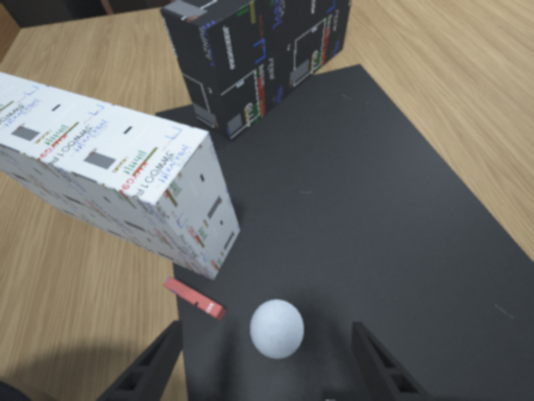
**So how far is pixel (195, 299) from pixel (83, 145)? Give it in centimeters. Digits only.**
13.7

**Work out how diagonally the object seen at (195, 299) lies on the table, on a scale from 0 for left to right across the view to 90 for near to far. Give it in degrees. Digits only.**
28

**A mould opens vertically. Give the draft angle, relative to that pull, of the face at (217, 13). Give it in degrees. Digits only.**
90

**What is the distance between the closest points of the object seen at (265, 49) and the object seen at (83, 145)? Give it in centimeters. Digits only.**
10.3

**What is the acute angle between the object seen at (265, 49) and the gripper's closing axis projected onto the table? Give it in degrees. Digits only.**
50

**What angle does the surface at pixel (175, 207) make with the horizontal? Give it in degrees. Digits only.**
90

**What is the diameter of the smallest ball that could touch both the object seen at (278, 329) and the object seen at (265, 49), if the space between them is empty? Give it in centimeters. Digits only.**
19.7

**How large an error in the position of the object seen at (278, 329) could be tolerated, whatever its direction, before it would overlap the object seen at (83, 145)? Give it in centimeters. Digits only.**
5.1

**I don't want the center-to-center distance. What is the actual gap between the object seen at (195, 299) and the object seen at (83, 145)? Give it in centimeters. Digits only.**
1.4

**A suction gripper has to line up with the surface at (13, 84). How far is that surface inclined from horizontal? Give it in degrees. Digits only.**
0

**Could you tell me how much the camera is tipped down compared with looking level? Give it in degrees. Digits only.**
58

